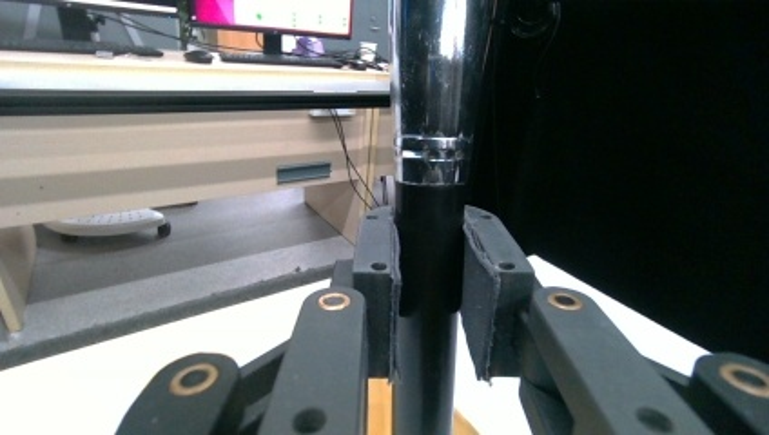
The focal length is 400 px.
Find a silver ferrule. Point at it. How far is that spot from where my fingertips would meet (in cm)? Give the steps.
Where the fingertips would meet: at (418, 243), depth ≈ 11.4 cm
Silver ferrule: at (439, 31), depth ≈ 8.2 cm
Ahead = object depth − fingertip depth = 8.2 − 11.4 = -3.2 cm
Right of the fingertips ≈ 0.2 cm
Down from the fingertips ≈ -4.6 cm
Distance = √(ahead² + right² + down²) = √((-3.2)² + 0.2² + (-4.6)²) = 5.6 cm
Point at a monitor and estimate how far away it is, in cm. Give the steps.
Location: (276, 19)
Opposite edges: (196, 27), (350, 27)
Apparent size = 350 − 196 = 154 px
True size ≈ 57.3 cm
Depth = focal length × true size / apparent size = 400 × 57.3 / 154 = 148.8 cm
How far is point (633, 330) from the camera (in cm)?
39.2
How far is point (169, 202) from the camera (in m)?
1.240
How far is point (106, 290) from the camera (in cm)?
133.9
